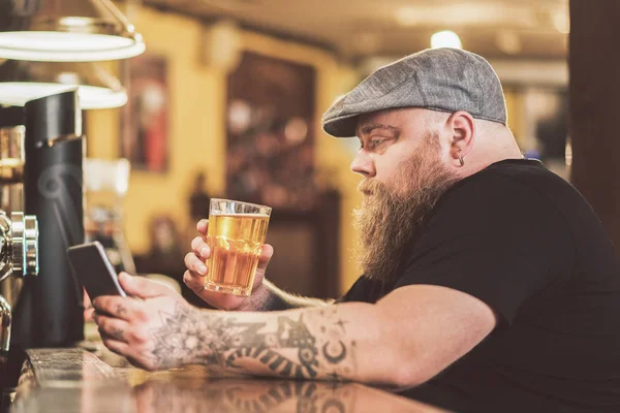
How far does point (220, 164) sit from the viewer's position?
8.42 meters

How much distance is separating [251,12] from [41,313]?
260 inches

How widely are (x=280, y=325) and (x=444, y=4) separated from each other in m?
7.06

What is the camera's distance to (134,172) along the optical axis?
24.4ft

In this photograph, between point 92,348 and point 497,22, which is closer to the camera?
point 92,348

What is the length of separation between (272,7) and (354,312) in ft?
22.9

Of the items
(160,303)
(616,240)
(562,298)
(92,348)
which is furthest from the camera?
(616,240)

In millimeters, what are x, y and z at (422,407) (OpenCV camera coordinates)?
(136, 245, 1069)

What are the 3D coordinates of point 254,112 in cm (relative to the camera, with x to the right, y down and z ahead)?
(-56, -95, 884)

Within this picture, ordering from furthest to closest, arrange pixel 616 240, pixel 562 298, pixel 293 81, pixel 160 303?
1. pixel 293 81
2. pixel 616 240
3. pixel 562 298
4. pixel 160 303

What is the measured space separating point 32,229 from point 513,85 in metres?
9.94

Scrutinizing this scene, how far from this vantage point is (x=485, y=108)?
175 cm

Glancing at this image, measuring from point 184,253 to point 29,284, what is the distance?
568 centimetres

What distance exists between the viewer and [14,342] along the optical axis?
1939mm

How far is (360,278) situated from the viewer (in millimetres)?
2023

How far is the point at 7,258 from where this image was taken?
1633mm

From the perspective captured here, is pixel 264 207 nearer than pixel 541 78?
Yes

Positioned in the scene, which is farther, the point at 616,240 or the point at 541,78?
the point at 541,78

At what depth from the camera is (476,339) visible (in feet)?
4.46

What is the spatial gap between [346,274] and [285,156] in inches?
61.1

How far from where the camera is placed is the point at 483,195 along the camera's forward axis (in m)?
1.50

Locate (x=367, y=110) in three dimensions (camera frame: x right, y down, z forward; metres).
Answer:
(0.11, -0.19, 1.72)

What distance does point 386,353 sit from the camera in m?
1.29
